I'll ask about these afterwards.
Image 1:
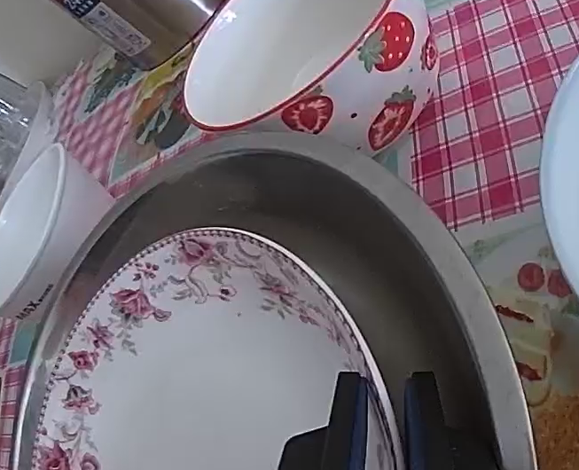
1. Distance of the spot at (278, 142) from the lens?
roughly 16.9 cm
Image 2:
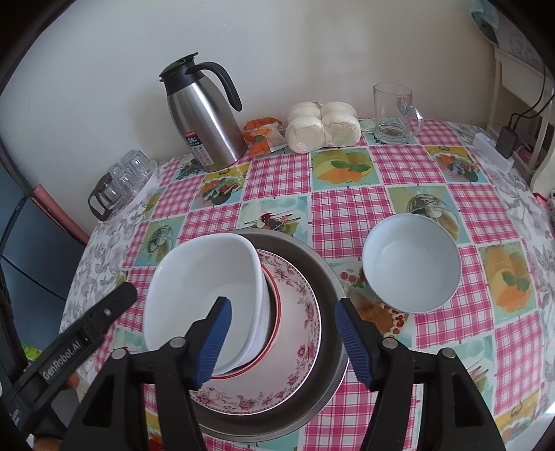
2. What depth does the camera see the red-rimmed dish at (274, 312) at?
roughly 15.4 cm
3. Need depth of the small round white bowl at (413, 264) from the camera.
roughly 21.1 cm
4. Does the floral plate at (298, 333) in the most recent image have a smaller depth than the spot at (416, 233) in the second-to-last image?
no
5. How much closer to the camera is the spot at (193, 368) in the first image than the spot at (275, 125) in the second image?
24.1 cm
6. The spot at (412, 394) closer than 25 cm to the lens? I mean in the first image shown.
yes
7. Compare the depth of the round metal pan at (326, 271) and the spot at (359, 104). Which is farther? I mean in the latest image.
the spot at (359, 104)
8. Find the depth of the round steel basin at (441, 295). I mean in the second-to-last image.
roughly 11.6 cm
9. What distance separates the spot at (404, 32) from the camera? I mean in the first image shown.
roughly 18.1 cm
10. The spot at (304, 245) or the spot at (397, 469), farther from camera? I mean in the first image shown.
the spot at (304, 245)
